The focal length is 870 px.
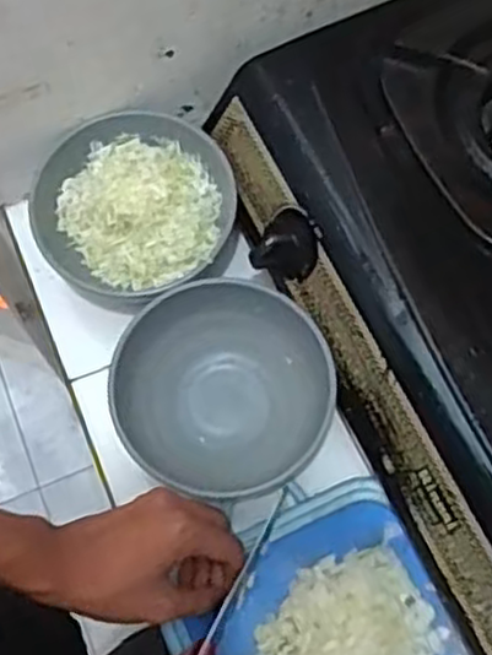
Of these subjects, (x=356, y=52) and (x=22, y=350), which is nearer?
(x=356, y=52)

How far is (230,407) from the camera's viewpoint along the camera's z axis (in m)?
0.680

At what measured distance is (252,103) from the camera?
0.658 metres

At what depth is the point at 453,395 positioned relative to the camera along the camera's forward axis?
0.578m

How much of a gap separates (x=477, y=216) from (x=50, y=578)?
36.9 centimetres

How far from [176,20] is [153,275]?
19.7 centimetres

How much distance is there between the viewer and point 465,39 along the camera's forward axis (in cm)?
65.9

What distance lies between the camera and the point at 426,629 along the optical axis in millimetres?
608

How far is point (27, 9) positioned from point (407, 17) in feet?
0.947

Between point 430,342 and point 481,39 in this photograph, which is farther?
point 481,39

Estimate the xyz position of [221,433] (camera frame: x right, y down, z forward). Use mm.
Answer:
(-19, 82, 679)

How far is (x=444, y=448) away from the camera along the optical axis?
0.576 meters

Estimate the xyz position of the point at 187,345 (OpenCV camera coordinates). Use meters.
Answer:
(-0.045, 0.014, 0.668)

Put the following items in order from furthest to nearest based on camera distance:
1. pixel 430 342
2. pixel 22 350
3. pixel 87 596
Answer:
pixel 22 350, pixel 430 342, pixel 87 596

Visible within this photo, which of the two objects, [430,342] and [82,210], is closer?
[430,342]

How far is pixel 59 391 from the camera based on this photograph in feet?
5.001

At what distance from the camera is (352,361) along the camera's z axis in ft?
2.062

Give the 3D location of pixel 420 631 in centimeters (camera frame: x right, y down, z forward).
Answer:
(12.0, 20.8, 60.7)

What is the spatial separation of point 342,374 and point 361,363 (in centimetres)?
2.1

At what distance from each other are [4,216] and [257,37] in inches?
10.78

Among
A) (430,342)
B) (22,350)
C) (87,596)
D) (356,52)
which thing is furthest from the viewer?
(22,350)

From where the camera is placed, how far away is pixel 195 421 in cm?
67.7

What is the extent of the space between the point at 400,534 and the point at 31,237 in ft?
1.251
